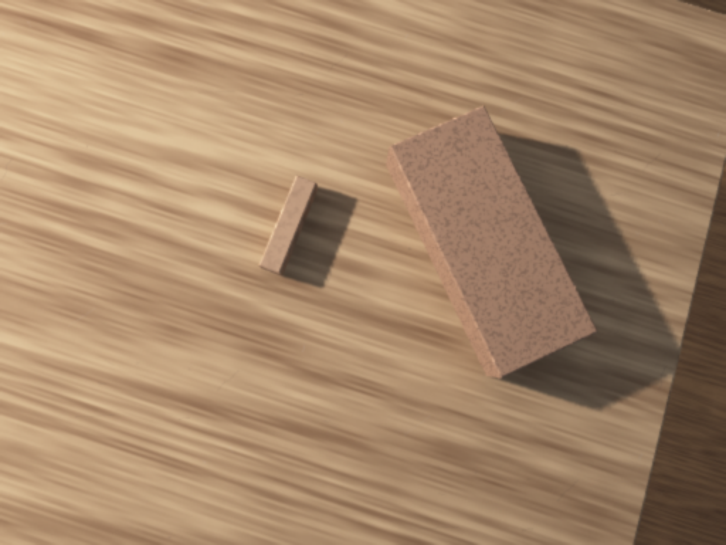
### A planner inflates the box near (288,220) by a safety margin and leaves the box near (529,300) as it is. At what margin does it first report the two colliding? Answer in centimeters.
4 centimeters.

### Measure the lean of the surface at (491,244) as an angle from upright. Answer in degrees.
90°.

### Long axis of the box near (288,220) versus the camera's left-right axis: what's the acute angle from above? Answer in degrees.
69°.

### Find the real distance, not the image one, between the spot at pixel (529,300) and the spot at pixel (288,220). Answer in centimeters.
12 centimeters.

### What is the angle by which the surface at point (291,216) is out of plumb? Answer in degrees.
90°.

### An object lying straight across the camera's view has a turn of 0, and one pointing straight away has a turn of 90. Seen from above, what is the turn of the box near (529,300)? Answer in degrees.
65°.

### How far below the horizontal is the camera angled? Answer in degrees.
82°.

